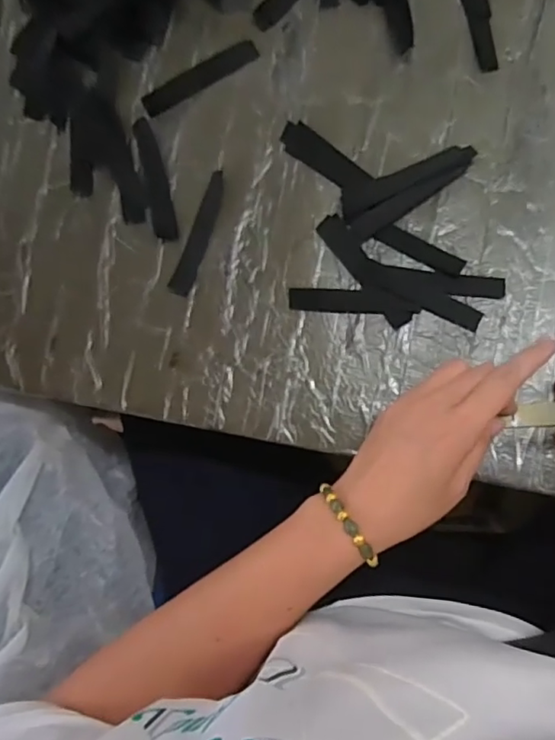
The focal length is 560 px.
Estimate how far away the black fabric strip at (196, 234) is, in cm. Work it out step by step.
Endpoints: (222, 171), (173, 294)
Real size: about 9.5 cm
Apparent size = sqrt((222 - 173)^2 + (294 - 171)^2) = 132 px
Depth = focal length * real size / apparent size = 560 * 9.5 / 132 = 40.3 cm
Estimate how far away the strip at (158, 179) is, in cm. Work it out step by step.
Endpoints: (142, 117), (167, 241)
Real size: about 9.3 cm
Apparent size = sqrt((167 - 142)^2 + (241 - 117)^2) = 126 px
Depth = focal length * real size / apparent size = 560 * 9.3 / 126 = 41.3 cm
